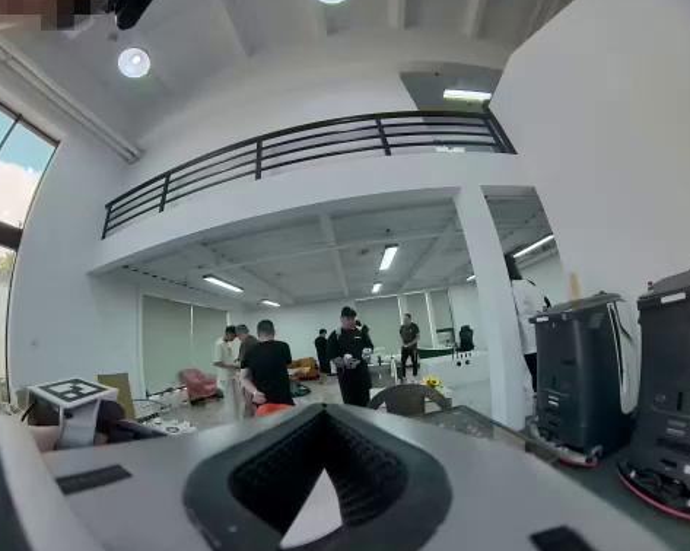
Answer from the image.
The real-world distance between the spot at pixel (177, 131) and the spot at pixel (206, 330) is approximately 4.56 meters.
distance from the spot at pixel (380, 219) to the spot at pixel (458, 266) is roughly 3.65 meters
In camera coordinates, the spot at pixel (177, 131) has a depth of 2.81 meters.
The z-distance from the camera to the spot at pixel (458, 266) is 5.59 meters.
